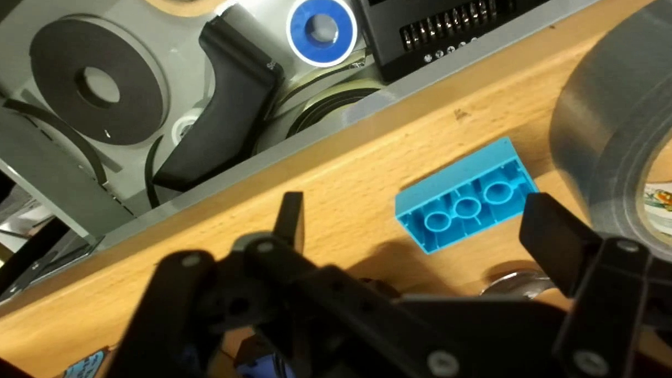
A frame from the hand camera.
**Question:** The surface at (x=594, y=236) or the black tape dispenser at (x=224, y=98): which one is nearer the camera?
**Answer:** The surface at (x=594, y=236), I think.

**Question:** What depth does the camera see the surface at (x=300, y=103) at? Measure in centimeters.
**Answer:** Roughly 39.0 cm from the viewpoint.

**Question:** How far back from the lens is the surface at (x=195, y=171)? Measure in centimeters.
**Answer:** About 40.5 cm.

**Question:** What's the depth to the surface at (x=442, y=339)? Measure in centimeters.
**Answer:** The depth is 7.1 cm.

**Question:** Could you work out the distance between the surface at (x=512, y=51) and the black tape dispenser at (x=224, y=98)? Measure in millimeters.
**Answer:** Just about 239 mm.

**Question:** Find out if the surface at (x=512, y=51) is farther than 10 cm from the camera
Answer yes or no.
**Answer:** yes

